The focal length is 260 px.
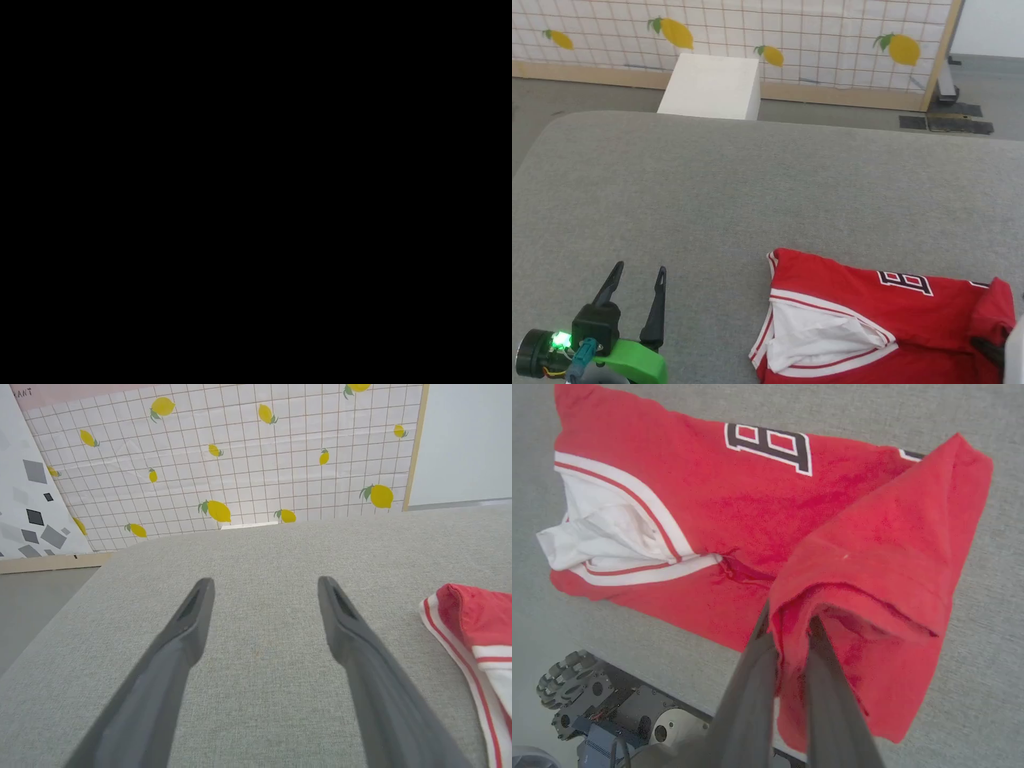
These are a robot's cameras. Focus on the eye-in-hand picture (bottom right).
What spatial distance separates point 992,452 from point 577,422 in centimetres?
29.3

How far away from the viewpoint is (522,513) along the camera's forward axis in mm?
257

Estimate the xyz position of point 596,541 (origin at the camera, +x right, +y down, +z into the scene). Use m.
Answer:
(-0.129, -0.025, 0.200)

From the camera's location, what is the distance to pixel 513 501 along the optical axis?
0.263 metres

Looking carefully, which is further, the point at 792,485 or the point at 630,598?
the point at 630,598

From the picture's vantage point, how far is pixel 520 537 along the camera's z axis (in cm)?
25.7

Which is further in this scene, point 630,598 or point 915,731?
point 630,598

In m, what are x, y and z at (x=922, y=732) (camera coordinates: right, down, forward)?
(0.090, 0.092, 0.148)

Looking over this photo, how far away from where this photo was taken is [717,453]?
18.3 cm

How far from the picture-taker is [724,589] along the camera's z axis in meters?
0.185

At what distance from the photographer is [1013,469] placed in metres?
0.137

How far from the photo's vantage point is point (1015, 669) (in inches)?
5.24

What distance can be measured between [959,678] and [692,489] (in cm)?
20.3

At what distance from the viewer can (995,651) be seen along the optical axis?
13.6 centimetres

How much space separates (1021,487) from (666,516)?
0.216 metres

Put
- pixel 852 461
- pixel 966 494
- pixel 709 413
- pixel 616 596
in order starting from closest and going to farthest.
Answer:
pixel 966 494
pixel 852 461
pixel 709 413
pixel 616 596

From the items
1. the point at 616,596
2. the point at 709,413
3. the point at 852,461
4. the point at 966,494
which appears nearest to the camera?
the point at 966,494

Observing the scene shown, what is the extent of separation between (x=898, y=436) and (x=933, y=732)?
7.02 inches

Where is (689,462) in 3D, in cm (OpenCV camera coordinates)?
(-5.5, -8.0, 18.6)

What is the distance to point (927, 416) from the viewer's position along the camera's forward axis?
153 millimetres

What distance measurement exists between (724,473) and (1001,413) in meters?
0.172

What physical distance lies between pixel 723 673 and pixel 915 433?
0.203 metres

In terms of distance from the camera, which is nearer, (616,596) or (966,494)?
(966,494)
